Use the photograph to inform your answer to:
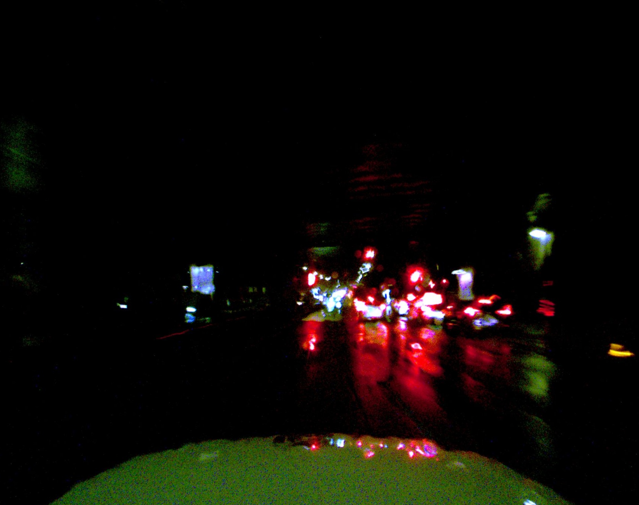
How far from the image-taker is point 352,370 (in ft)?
25.1

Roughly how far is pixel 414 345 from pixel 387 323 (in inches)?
458

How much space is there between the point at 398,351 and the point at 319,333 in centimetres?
573

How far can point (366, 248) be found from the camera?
2845cm

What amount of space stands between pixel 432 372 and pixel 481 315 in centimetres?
840

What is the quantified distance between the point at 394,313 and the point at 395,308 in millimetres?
384

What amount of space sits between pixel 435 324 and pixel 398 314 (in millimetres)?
7352

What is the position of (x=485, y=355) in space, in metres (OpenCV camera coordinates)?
(4.46, 2.69, 9.76)

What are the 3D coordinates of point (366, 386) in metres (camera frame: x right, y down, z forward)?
(0.85, 2.29, 6.21)

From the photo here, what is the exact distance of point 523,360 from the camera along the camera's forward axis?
356 inches

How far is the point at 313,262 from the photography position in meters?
42.3

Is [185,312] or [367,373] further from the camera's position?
[185,312]

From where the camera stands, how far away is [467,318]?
579 inches

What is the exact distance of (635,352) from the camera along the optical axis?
18.2 feet

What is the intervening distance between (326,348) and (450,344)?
4142mm

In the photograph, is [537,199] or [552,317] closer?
[552,317]

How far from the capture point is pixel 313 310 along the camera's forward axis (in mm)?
36920

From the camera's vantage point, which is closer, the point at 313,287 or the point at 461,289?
the point at 461,289

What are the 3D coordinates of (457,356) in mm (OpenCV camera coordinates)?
(3595, 2656, 9433)

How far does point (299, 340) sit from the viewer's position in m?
13.3

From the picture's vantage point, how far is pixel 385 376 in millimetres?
7012

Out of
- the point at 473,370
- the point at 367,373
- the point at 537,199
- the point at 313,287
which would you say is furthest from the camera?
the point at 313,287

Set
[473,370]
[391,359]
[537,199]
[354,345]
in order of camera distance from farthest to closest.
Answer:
[537,199] > [354,345] > [391,359] > [473,370]
